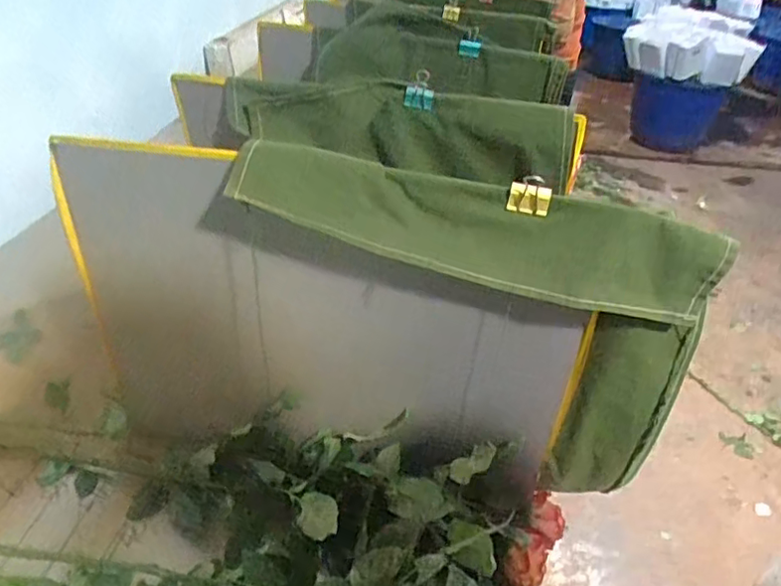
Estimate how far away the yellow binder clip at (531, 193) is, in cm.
47.6
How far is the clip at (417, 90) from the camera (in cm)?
69.3
